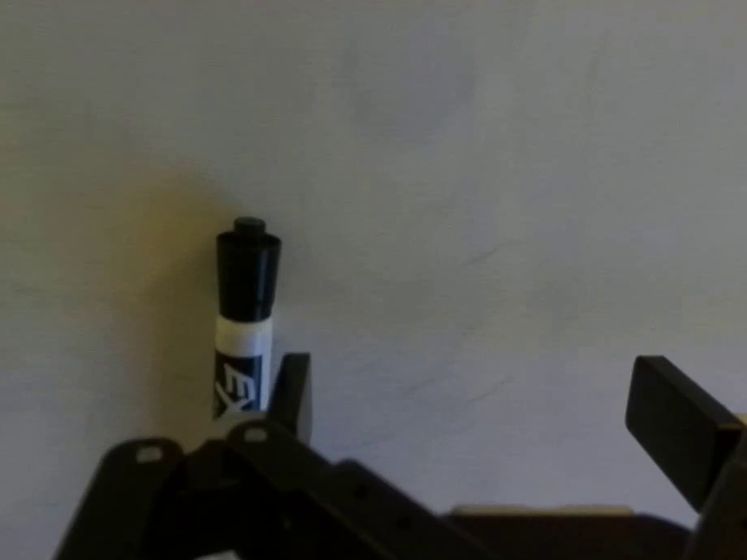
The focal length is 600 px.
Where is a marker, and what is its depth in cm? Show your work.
Location: (247, 247)
Edge pixels: (217, 318), (271, 319)
Apparent span = sqrt((271 - 217)^2 + (319 - 318)^2) = 54 px
Actual span: about 1.6 cm
Distance = focal length * actual span / apparent span = 600 * 1.6 / 54 = 17.8 cm
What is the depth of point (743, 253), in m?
0.20
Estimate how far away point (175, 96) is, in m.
0.16
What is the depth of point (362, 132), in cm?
17.0
